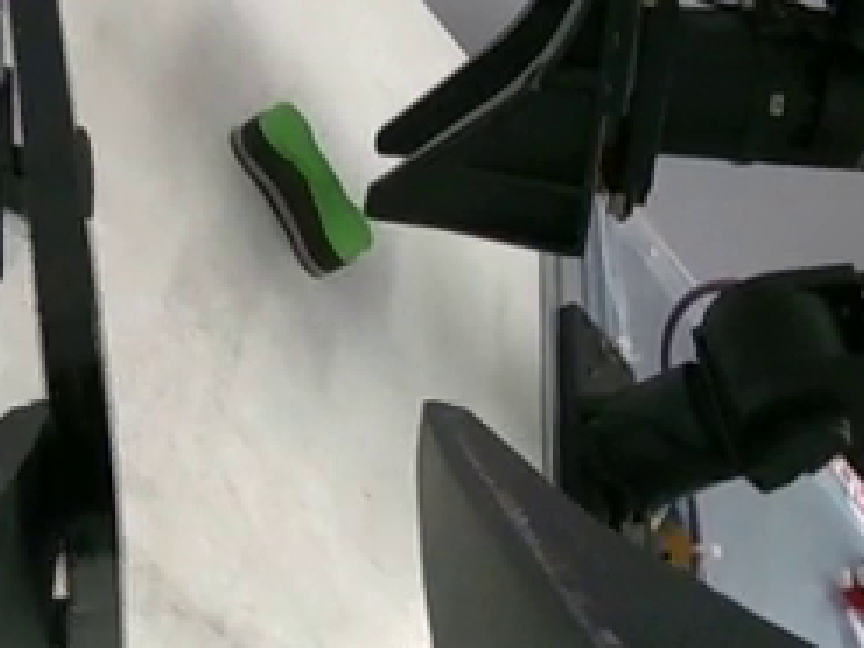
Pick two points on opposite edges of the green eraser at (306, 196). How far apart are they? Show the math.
Real size ≈ 6.9 cm
Endpoints: (259, 117), (347, 264)
Size in the image = √((347 - 259)² + (264 - 117)²) = 171 px
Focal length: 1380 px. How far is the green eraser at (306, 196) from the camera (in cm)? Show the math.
Depth = focal length · real size / size in the image = 1380 · 6.9 / 171 = 55.7 cm
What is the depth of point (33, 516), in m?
0.13
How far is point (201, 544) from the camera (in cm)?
43.2
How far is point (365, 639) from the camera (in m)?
0.48
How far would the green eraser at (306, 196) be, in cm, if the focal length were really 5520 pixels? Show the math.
Depth = focal length · real size / size in the image = 5520 · 6.9 / 171 = 222.7 cm
